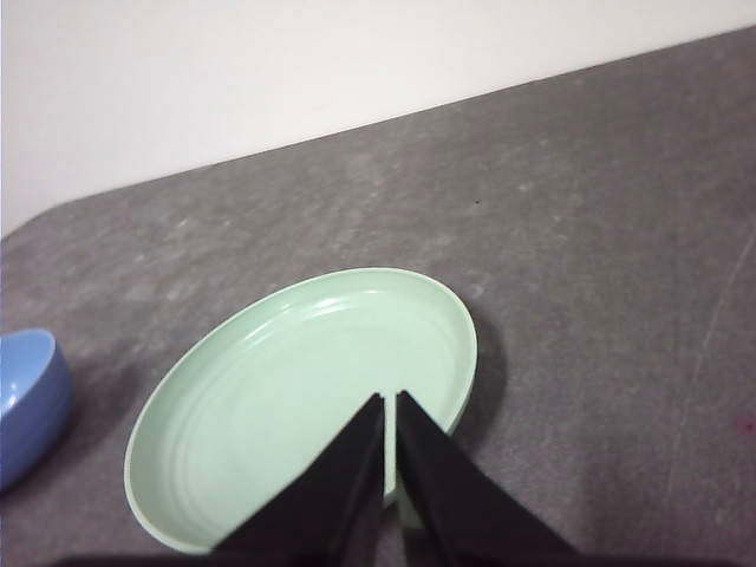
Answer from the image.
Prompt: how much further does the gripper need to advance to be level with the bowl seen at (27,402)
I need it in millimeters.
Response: About 166 millimeters along the axis.

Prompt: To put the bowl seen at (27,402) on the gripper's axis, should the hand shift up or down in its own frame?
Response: To aim directly at the bowl seen at (27,402), the end effector must shift, in its own frame, down.

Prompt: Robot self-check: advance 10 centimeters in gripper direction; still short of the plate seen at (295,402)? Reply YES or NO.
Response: YES

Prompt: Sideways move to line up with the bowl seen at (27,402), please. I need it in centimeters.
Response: I'd say 21.4 centimeters to the left.

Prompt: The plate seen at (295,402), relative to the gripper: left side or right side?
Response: Left!

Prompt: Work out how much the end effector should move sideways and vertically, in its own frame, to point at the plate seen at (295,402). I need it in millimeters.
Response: Move 54 millimeters to the left and 107 millimeters down.

